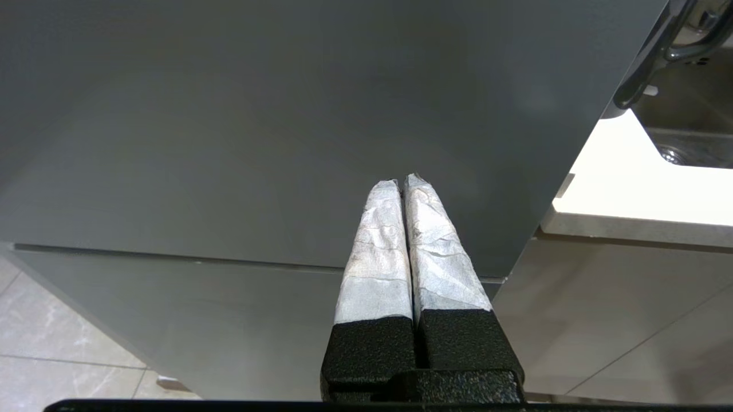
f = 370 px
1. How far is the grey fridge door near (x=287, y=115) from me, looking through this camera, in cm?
That's 26.9 cm.
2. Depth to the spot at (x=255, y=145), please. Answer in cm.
29.3 cm from the camera.
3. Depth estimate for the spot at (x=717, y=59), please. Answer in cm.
76.3 cm or so.
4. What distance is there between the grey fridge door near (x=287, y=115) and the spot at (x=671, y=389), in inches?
roughly 44.9 in
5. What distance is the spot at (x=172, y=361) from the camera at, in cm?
The spot at (x=172, y=361) sits about 78.3 cm away.
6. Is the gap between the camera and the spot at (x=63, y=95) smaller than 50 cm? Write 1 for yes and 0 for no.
1
